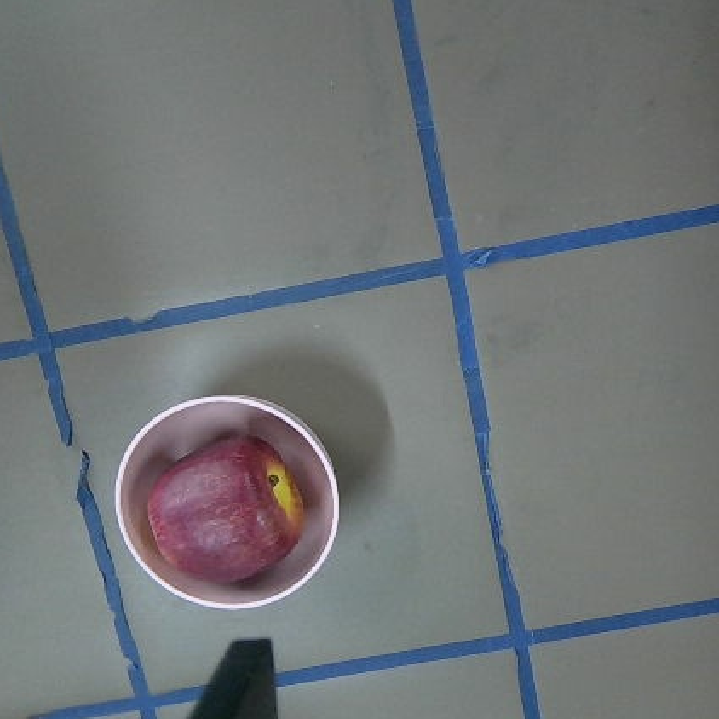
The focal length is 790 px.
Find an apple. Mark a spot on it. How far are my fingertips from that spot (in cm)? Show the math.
Where the fingertips would meet: pixel (510, 653), depth: about 16.0 cm
Apple: pixel (218, 506), depth: about 42.5 cm
Ahead = object depth - fingertip depth = 42.5 - 16.0 = 26.5 cm
Right of the fingertips: about -13.6 cm
Down from the fingertips: about 1.6 cm
Straight-line distance = sqrt(ahead^2 + right^2 + down^2) = sqrt(26.5^2 + (-13.6)^2 + 1.6^2) = 29.8 cm
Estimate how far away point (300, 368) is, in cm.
46.5
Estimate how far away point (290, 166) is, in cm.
44.3
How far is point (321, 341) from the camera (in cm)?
46.2
